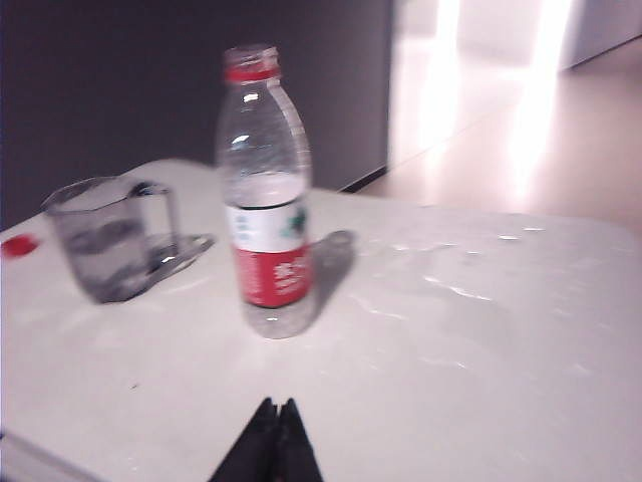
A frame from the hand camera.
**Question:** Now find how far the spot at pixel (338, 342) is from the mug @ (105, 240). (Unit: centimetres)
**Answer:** 22.6

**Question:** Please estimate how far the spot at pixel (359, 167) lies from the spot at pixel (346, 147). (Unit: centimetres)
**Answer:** 20.5

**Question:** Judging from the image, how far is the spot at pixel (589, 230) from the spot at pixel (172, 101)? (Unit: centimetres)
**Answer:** 133.8

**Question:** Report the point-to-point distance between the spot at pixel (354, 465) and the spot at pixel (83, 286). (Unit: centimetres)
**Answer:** 31.0

